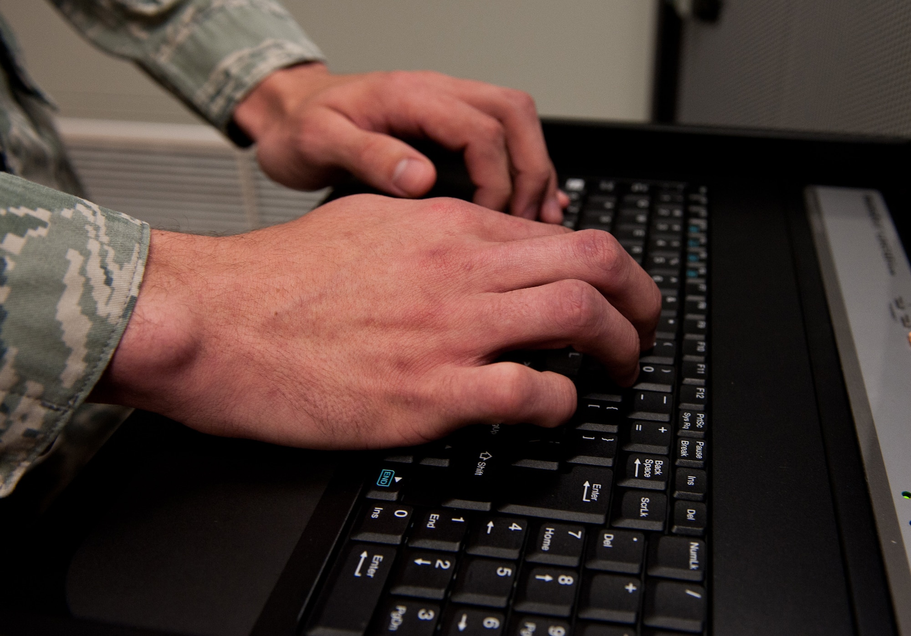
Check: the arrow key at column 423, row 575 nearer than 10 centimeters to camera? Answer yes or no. no
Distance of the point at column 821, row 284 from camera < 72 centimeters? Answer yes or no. yes
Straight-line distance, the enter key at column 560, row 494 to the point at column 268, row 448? 10.1 centimeters
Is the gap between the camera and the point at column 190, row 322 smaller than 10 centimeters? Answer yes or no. no
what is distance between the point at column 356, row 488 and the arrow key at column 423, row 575 4.2 centimeters
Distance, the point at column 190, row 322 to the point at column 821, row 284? 25.6 centimeters
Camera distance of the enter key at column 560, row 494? 29.0 centimeters
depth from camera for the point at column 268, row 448 31.6 centimeters
